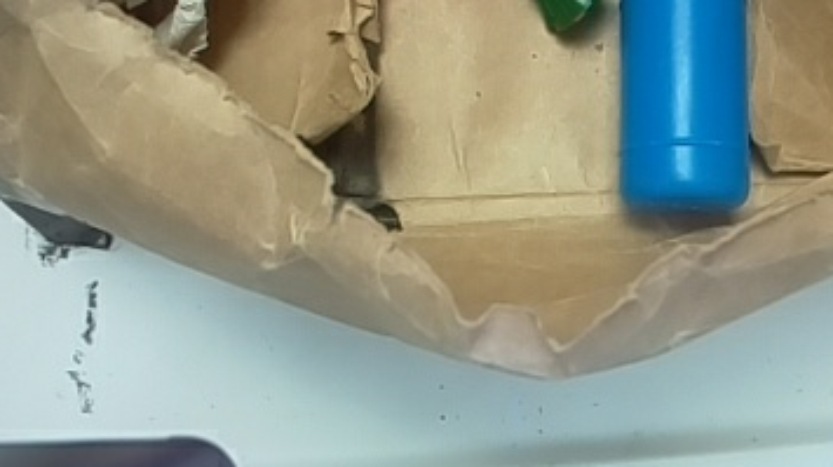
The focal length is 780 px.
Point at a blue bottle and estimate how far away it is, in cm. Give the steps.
Pixel: (683, 29)
Edge pixels: (620, 9), (745, 9)
Apparent size = 745 - 620 = 125 px
Actual size ~ 3.2 cm
Depth = focal length * actual size / apparent size = 780 * 3.2 / 125 = 20.0 cm
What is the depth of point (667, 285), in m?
0.082
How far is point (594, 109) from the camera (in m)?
0.212
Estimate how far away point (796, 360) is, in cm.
21.0
